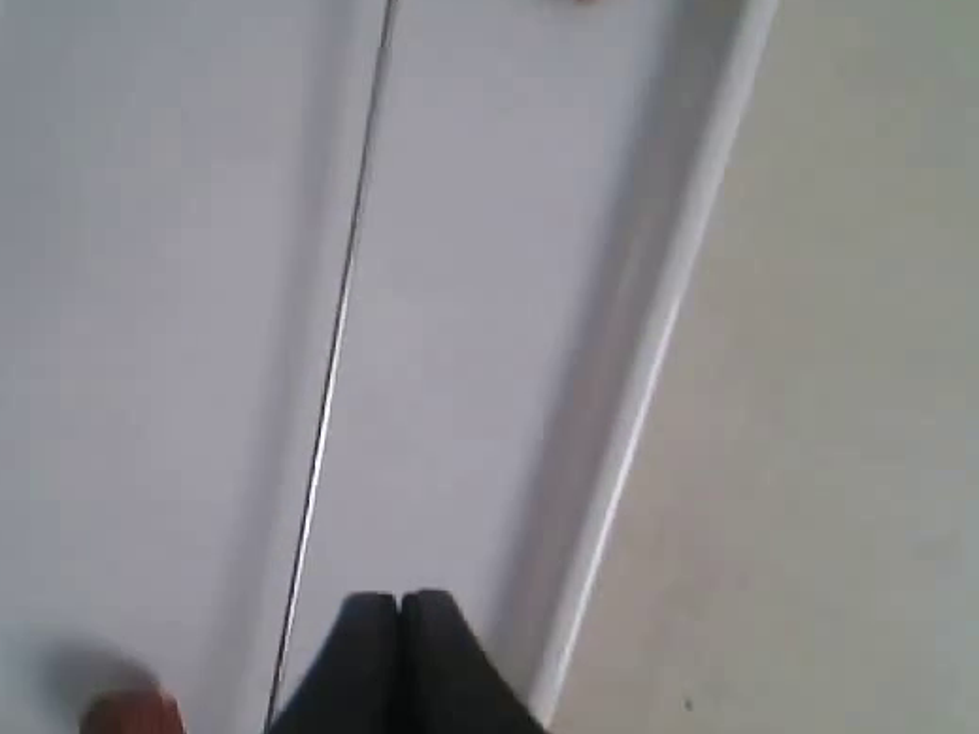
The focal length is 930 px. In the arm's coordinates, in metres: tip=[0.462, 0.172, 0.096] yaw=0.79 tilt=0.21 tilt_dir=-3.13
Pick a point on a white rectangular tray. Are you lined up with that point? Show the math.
White rectangular tray: at (110, 221)
Going straight down, the gripper lands at: (454, 452)
Gap right in the picture: about -0.085 m
Gap up in the picture: about 0.052 m
Picture right, in the arm's axes = (cos(yaw), sin(yaw)) = (cos(0.79), sin(0.79)) = (0.704, 0.710)
Picture up, in the arm's axes = (-sin(yaw), cos(yaw)) = (-0.710, 0.704)
Move = gap right * picture right + gap up * picture up = -0.085 * (0.704, 0.710) + 0.052 * (-0.710, 0.704) = (-0.097, -0.024) m
Target = tip + move = (0.462, 0.172) + (-0.097, -0.024) = (0.365, 0.148) m
Length of the move = sqrt((-0.097)^2 + (-0.024)^2) = 0.100 m
Lined up (within 0.02 m)? 0.100 >= 0.02, so no
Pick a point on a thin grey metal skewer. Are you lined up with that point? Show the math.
Thin grey metal skewer: at (298, 572)
Going straight down, the gripper lands at: (454, 452)
Gap right in the picture: about -0.038 m
Gap up in the picture: about -0.033 m
Picture right, in the arm's axes = (cos(yaw), sin(yaw)) = (cos(0.79), sin(0.79)) = (0.704, 0.710)
Picture up, in the arm's axes = (-sin(yaw), cos(yaw)) = (-0.710, 0.704)
Move = gap right * picture right + gap up * picture up = -0.038 * (0.704, 0.710) + (-0.033) * (-0.710, 0.704) = (-0.003, -0.050) m
Target = tip + move = (0.462, 0.172) + (-0.003, -0.050) = (0.459, 0.122) m
Length of the move = sqrt((-0.003)^2 + (-0.050)^2) = 0.050 m
Lined up (within 0.02 m)? 0.050 >= 0.02, so no
